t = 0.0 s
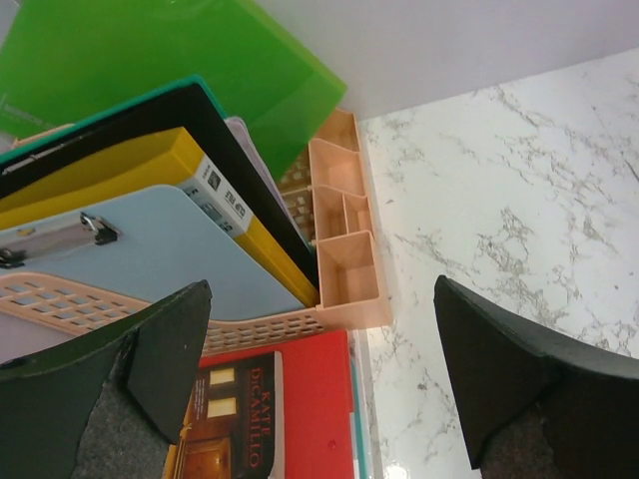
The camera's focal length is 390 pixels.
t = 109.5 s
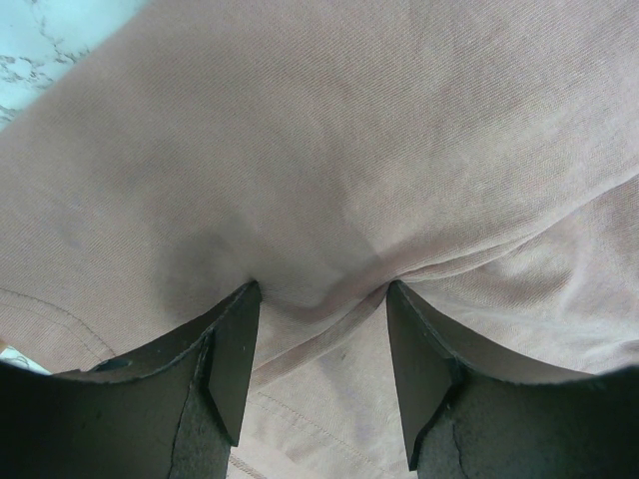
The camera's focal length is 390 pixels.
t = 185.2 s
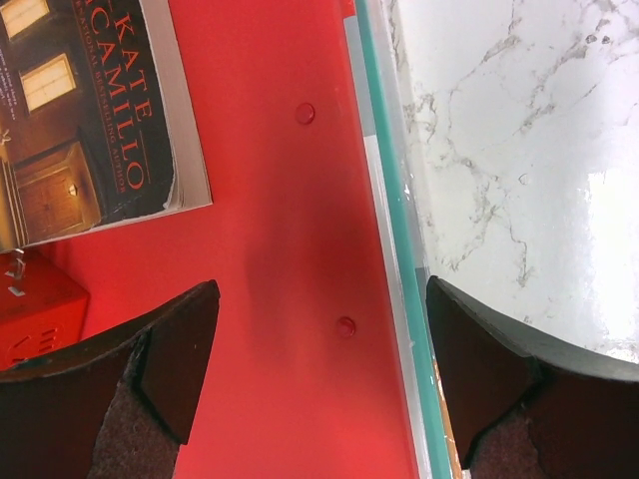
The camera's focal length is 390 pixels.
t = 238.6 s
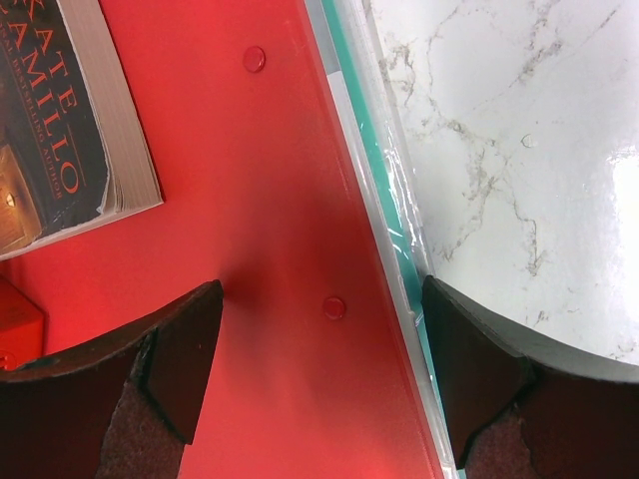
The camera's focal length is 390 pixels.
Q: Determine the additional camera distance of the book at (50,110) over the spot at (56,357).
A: 7.2 centimeters
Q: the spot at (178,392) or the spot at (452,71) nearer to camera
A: The spot at (178,392)
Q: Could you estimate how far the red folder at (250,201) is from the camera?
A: 15.3 centimeters
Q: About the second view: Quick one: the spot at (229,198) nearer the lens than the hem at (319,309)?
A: Yes
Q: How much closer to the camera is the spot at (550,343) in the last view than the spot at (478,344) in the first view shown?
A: 2.1 centimeters
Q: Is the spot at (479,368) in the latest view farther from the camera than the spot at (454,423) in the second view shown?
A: Yes
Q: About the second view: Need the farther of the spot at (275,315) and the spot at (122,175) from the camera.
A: The spot at (275,315)
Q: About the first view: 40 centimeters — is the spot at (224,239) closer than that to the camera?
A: Yes
